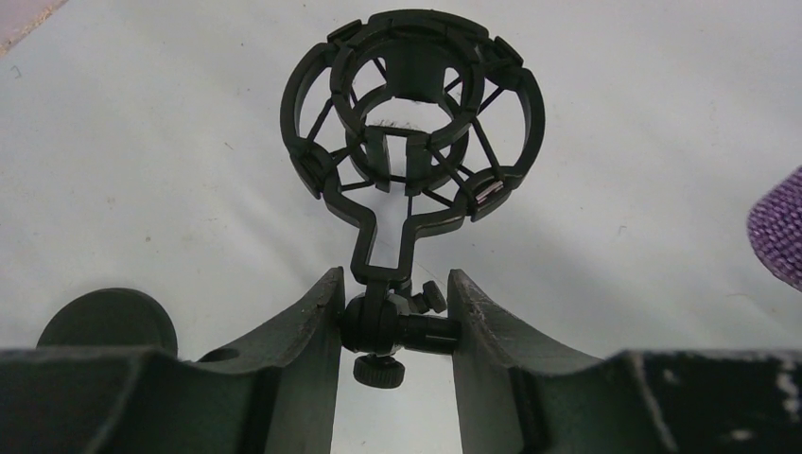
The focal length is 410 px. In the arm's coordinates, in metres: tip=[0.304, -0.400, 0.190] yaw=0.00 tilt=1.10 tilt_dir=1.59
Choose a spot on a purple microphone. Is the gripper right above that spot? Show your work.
Purple microphone: at (775, 217)
Going straight down, the gripper lands at: (399, 279)
Offset right in the picture ~ 0.104 m
Offset up in the picture ~ 0.011 m
Picture right, in the arm's axes = (cos(yaw), sin(yaw)) = (cos(0.00), sin(0.00)) = (1.000, 0.000)
Picture up, in the arm's axes = (-sin(yaw), cos(yaw)) = (0.000, 1.000)
Move = offset right * picture right + offset up * picture up = 0.104 * (1.000, 0.000) + 0.011 * (0.000, 1.000) = (0.104, 0.011) m
New position = tip + move = (0.304, -0.400) + (0.104, 0.011) = (0.408, -0.389) m
Distance to move = sqrt(0.104**2 + 0.011**2) = 0.105 m
Lined up (within 0.02 m)? 0.105 >= 0.02, so no
